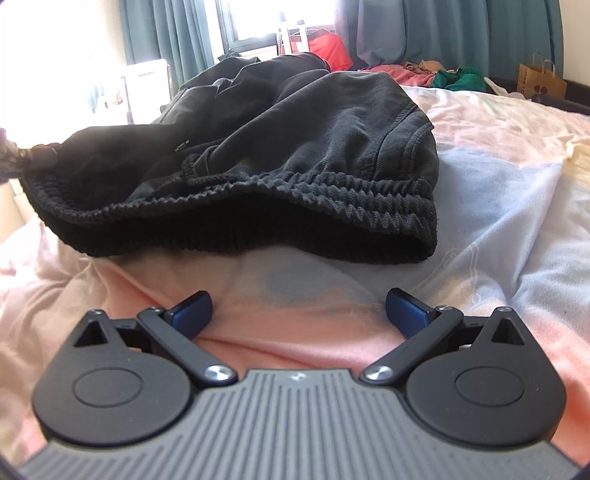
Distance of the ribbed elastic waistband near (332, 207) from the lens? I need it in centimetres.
15.0
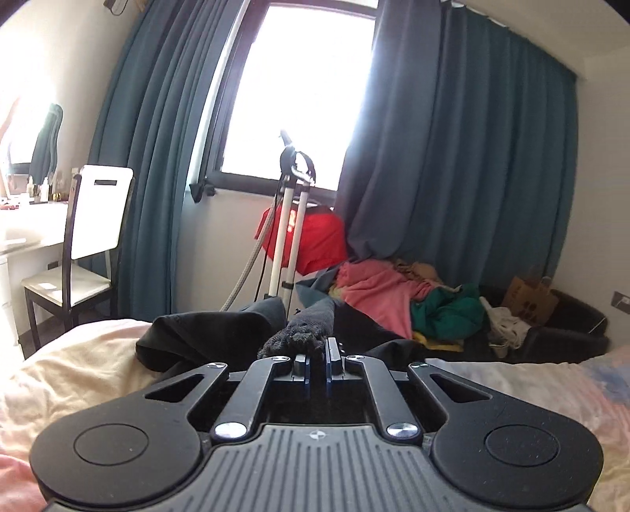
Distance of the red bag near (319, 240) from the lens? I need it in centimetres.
117.5
